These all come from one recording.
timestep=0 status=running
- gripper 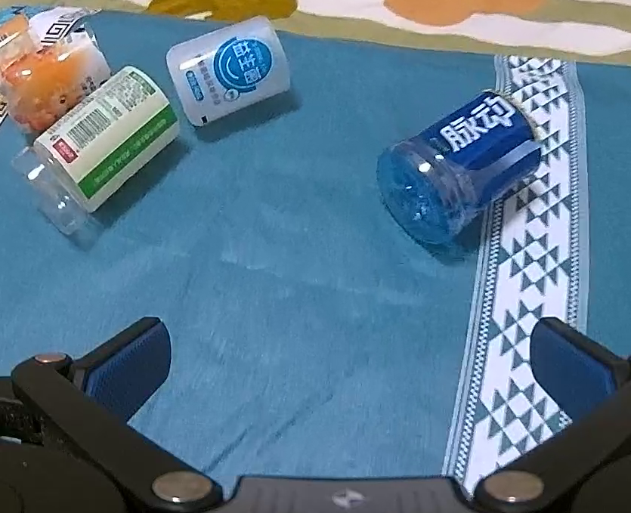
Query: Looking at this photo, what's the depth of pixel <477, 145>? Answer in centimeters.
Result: Its depth is about 30.0 cm.
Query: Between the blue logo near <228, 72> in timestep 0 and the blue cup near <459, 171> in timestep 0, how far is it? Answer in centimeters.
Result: I'd say 16.4 cm.
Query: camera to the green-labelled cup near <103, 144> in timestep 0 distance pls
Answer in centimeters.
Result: It's roughly 32.7 cm from the lens.
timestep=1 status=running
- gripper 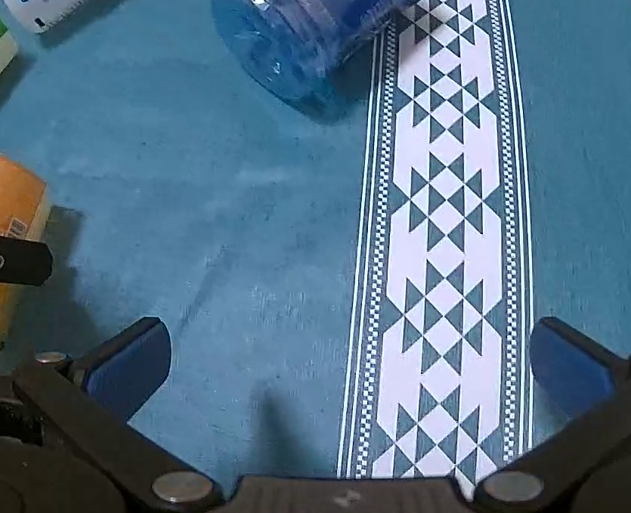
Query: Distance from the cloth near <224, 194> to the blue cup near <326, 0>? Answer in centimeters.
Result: That's roughly 9.4 cm.
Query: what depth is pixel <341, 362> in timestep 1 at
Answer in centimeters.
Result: Pixel <341, 362> in timestep 1 sits about 21.3 cm away.
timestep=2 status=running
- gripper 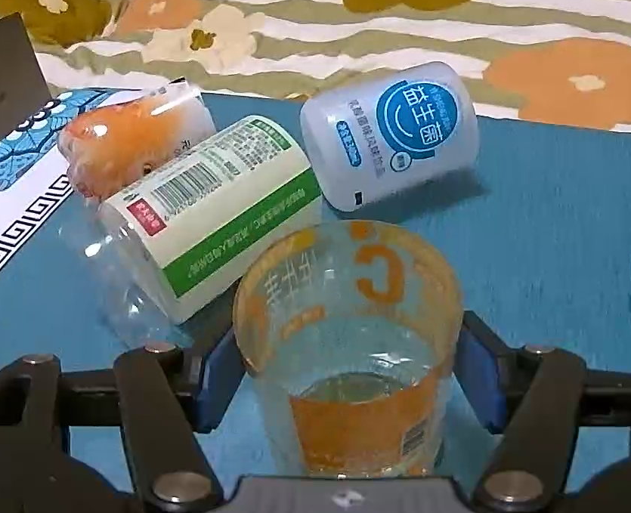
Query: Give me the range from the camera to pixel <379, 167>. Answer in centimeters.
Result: Its depth is about 25.3 cm.
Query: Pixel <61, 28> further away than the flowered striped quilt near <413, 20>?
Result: Yes
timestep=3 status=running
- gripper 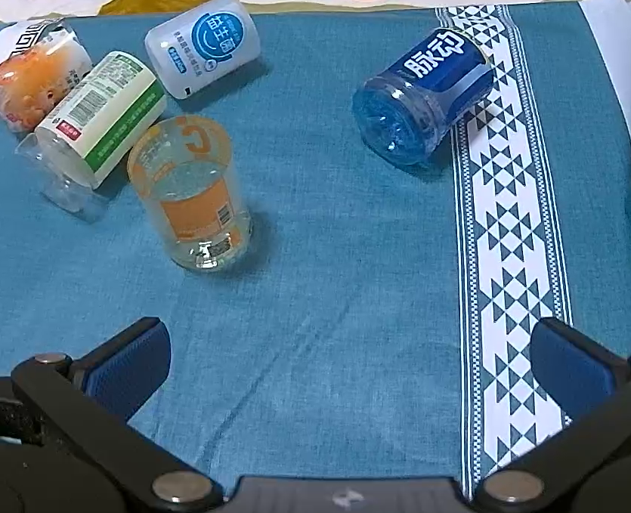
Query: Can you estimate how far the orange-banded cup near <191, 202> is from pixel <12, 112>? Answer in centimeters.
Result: Best guess: 21.4 cm.
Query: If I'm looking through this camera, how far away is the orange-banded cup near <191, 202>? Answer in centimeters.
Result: 29.0 cm or so.
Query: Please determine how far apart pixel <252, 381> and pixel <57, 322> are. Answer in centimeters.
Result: Around 13.7 cm.
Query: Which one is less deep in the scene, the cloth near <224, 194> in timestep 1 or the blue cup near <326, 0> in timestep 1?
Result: I'd say the blue cup.
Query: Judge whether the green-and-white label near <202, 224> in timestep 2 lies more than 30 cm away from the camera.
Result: No
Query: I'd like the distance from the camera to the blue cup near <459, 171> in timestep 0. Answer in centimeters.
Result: Roughly 29.4 cm from the viewpoint.
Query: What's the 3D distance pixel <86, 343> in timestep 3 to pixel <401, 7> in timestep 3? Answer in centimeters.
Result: Looks like 63.3 cm.
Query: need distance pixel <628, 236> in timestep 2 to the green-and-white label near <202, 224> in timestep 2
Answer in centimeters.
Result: Just about 19.5 cm.
